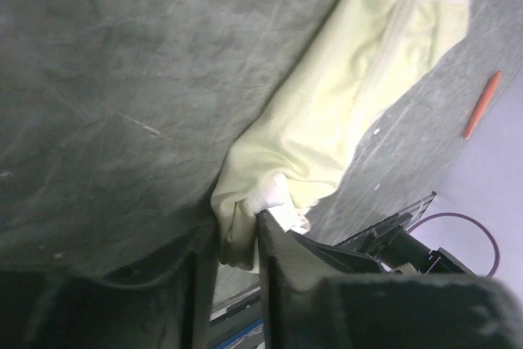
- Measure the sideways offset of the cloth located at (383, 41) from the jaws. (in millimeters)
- right by 67 millimeters
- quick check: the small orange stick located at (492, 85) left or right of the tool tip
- right
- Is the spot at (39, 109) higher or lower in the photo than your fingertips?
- higher
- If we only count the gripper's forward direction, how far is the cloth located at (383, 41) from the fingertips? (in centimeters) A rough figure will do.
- 6 centimeters
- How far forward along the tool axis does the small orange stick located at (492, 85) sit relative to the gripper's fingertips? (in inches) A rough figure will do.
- 11 inches
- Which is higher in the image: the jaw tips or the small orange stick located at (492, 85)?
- the small orange stick located at (492, 85)
